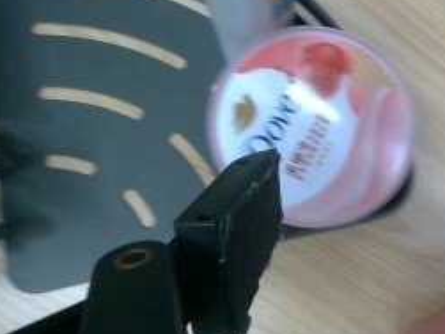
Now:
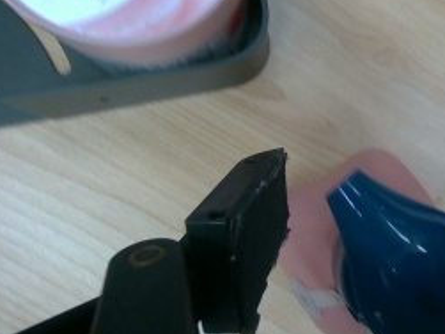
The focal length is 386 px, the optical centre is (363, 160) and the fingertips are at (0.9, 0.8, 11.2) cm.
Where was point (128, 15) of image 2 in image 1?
[326, 198]
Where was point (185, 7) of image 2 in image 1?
[371, 188]
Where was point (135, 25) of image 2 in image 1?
[332, 207]
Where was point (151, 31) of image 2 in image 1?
[344, 211]
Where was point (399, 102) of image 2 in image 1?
out of view
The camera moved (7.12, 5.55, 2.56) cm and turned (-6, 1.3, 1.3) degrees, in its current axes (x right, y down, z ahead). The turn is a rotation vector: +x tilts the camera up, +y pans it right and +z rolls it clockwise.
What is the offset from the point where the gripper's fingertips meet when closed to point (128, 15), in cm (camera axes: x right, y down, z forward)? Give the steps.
Same point in image 1: (326, 198)
Lens distortion: small
Without the rotation = (326, 198) rotated by (6, -1.3, -1.3) degrees = (318, 158)
Shift in x = 318 − 128 = 190 px
Pixels from centre = 318 − 363 = -45 px
Depth = (focal length × move right − pixels from centre × move ahead) / shift = (386 × 7.12 − (-45) × 2.56) / 190 = (2748.32 − (-115.2)) / 190 = 2863.52 / 190 = 15.1 cm
Right of the camera = (x − centre x) × depth / focal length = (128 − 363) × 15.1 / 386 = -9.2 cm
Down from the camera = (y − centre y) × depth / focal length = (15 − 160) × 15.1 / 386 = -5.7 cm
Offset = (right, down, depth) − fingertips = (-9.2, -5.7, 15.1) − (0.9, 0.8, 11.2) = (-10.1, -6.5, 3.9) cm
Between the fingers? no
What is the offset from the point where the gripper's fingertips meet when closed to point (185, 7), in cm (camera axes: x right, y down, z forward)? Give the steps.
Same point in image 1: (371, 188)
Lens distortion: small
Without the rotation = (371, 188) rotated by (6, -1.3, -1.3) degrees = (362, 147)
Shift in x = 362 − 185 = 177 px
Pixels from centre = 362 − 363 = -1 px
Depth = (focal length × move right − pixels from centre × move ahead) / shift = (386 × 7.12 − (-1) × 2.56) / 177 = (2748.32 − (-2.56)) / 177 = 2750.88 / 177 = 15.5 cm
Right of the camera = (x − centre x) × depth / focal length = (185 − 363) × 15.5 / 386 = -7.1 cm
Down from the camera = (y − centre y) × depth / focal length = (7 − 160) × 15.5 / 386 = -6.1 cm
Offset = (right, down, depth) − fingertips = (-7.1, -6.1, 15.5) − (0.9, 0.8, 11.2) = (-8.0, -6.9, 4.3) cm
Between the fingers? no
